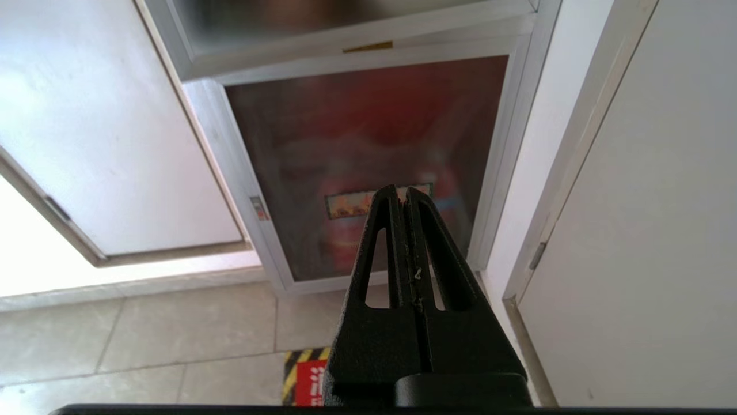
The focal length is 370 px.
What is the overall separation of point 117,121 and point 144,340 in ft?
2.548

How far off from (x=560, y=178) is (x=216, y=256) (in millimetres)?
1128

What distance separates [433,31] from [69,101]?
2.918 ft

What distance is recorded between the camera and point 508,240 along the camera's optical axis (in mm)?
1050

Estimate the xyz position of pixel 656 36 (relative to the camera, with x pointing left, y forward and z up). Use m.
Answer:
(-0.392, 0.520, 0.237)

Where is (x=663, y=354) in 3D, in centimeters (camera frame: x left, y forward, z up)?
(-44.7, 57.8, -22.2)

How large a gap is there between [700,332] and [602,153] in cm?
30.8

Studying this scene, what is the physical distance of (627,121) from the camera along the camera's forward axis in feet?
1.941

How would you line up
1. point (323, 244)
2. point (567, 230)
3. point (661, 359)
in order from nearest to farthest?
point (661, 359) → point (567, 230) → point (323, 244)

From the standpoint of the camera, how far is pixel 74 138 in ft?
3.251

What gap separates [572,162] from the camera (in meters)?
0.743

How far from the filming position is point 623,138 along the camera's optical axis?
1.985 feet

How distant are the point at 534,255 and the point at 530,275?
0.084 metres

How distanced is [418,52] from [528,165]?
37.6 cm

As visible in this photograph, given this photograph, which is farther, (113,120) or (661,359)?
(113,120)

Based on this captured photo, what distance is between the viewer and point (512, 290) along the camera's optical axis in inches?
43.08

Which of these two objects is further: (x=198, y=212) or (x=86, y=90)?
(x=198, y=212)

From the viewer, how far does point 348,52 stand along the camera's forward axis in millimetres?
689

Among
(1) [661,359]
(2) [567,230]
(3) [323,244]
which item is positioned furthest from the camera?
(3) [323,244]

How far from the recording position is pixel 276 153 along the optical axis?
83.4 centimetres

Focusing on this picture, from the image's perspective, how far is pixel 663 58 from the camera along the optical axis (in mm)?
513

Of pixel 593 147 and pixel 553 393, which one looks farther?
pixel 553 393

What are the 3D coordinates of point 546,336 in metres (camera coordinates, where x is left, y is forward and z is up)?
(-0.444, 0.957, -0.323)
